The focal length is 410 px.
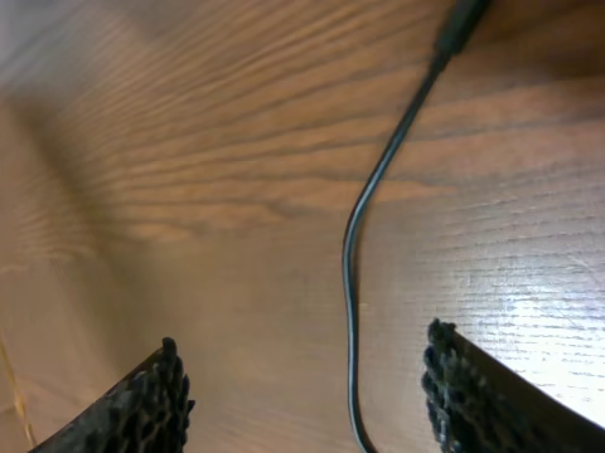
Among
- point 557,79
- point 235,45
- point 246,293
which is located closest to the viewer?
point 557,79

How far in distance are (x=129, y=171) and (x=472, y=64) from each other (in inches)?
10.41

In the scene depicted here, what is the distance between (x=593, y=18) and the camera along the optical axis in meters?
0.13

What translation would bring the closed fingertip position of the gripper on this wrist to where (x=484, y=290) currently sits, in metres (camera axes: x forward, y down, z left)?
(0.081, -0.007, -0.080)

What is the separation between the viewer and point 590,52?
13.6 centimetres

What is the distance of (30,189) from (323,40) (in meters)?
0.43

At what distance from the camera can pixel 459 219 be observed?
17.5 cm

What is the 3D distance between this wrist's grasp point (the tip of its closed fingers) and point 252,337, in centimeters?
19.2

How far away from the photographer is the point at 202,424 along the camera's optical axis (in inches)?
13.78

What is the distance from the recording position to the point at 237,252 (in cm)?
26.7

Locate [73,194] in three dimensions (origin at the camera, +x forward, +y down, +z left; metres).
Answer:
(0.399, -0.032, 0.228)

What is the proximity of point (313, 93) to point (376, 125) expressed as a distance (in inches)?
1.50

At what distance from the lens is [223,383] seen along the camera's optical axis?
12.39 inches

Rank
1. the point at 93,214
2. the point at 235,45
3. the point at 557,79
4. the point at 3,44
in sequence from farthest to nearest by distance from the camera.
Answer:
1. the point at 3,44
2. the point at 93,214
3. the point at 235,45
4. the point at 557,79

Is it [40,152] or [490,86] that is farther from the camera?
[40,152]

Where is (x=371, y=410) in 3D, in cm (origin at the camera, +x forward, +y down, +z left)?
(23.0, 10.4, -3.8)

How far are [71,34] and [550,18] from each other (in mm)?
347

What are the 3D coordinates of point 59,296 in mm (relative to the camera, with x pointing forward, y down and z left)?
(487, 85, 296)

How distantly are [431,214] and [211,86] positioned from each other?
0.15 m

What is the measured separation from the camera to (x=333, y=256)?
0.22m

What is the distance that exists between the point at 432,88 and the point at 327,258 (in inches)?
3.96

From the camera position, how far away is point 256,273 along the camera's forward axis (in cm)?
26.1

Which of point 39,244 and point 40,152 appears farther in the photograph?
point 39,244

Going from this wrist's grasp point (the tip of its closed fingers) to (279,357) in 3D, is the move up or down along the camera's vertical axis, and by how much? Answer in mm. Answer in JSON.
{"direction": "down", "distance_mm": 52}

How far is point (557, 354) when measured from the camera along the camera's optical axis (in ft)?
0.54

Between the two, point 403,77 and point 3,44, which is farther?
point 3,44

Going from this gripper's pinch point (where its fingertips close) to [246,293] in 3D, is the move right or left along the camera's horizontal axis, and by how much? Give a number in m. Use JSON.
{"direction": "left", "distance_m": 0.035}
